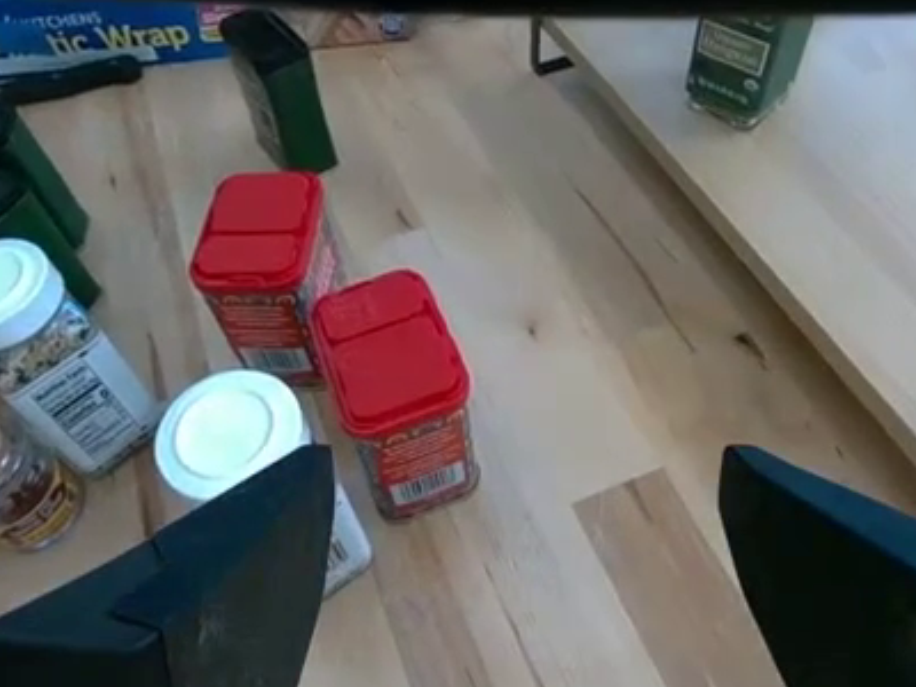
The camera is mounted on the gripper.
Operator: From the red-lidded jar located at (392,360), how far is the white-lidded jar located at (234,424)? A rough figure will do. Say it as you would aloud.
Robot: Six centimetres
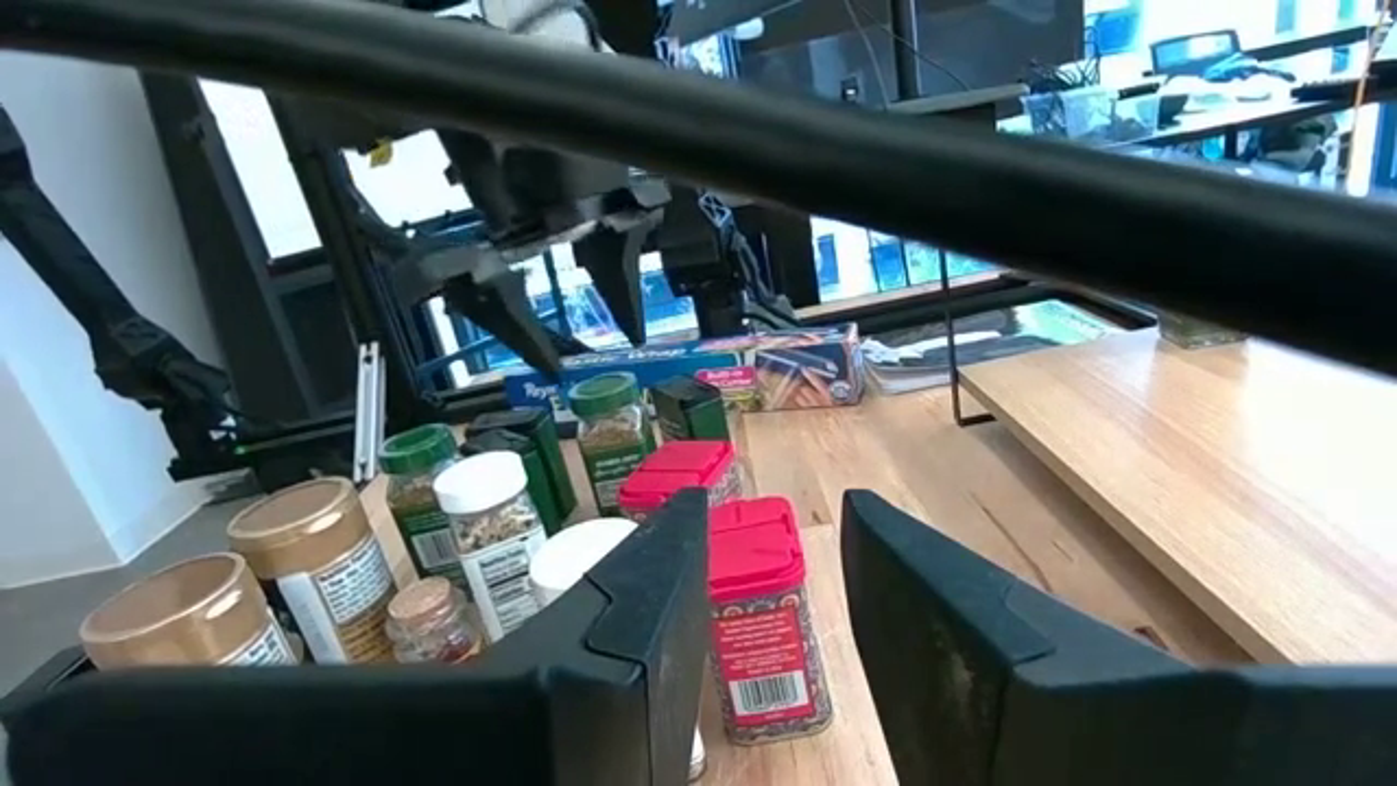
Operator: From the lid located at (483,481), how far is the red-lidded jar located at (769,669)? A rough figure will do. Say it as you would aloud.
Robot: Sixteen centimetres
